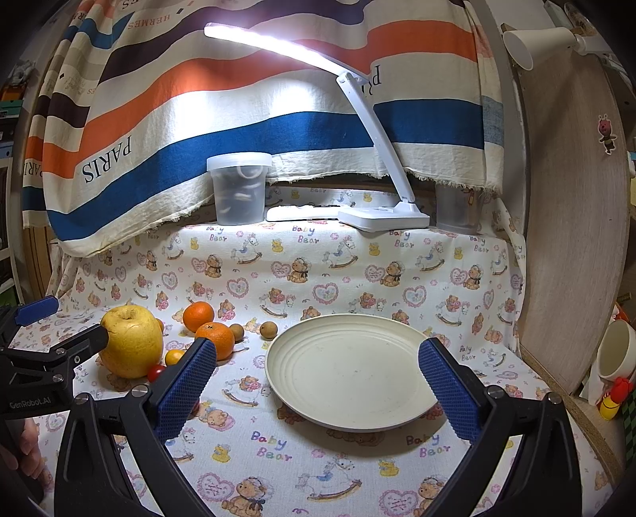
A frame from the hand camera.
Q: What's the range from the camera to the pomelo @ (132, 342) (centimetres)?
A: It's roughly 19.0 centimetres from the lens.
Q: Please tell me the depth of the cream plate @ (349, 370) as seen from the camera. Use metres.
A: The depth is 0.251 metres.
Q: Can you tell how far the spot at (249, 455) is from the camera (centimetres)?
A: About 14.7 centimetres.
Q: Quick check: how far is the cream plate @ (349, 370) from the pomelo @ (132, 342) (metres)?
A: Roughly 0.238 metres in a straight line.
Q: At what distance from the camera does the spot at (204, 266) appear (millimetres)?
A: I'd estimate 349 millimetres.
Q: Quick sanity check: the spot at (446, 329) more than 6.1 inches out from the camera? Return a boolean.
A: True
